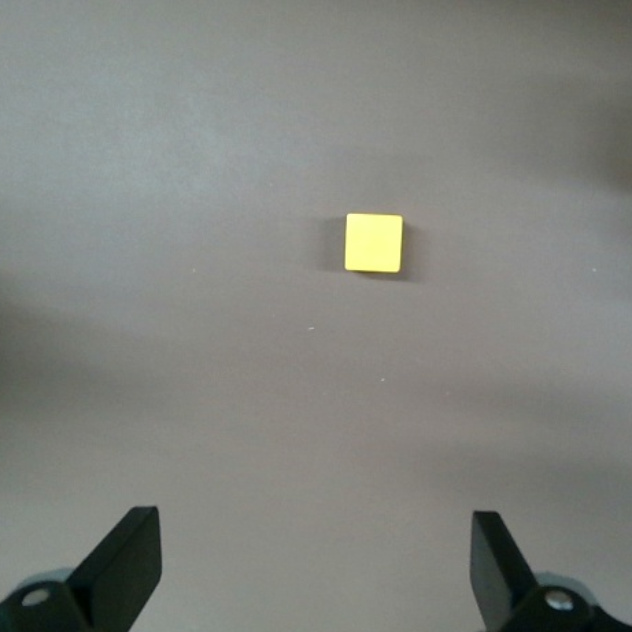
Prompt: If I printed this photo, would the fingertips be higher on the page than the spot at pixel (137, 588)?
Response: Yes.

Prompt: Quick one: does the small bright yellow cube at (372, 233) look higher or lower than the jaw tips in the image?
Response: In the image, the small bright yellow cube at (372, 233) appears higher than the jaw tips.

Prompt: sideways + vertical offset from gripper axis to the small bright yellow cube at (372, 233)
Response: Move 1.1 inches to the right and 4.3 inches up.

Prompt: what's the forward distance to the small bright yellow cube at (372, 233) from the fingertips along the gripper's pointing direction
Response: 12.7 inches more.

